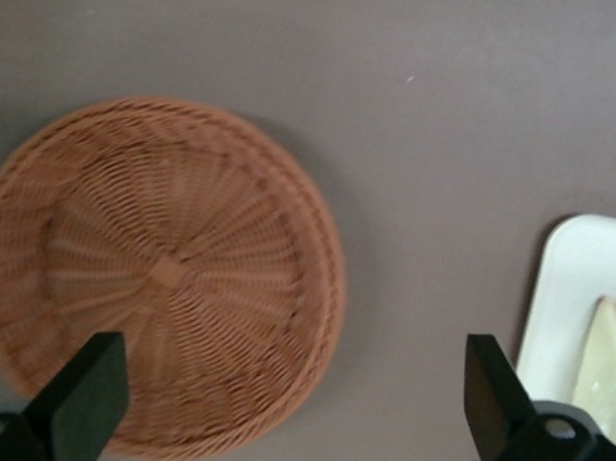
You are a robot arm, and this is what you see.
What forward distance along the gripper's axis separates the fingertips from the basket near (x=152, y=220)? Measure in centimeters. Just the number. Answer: 30.8
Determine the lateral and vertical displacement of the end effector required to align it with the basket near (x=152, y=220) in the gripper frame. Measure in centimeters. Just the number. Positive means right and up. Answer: -14.3, -5.3
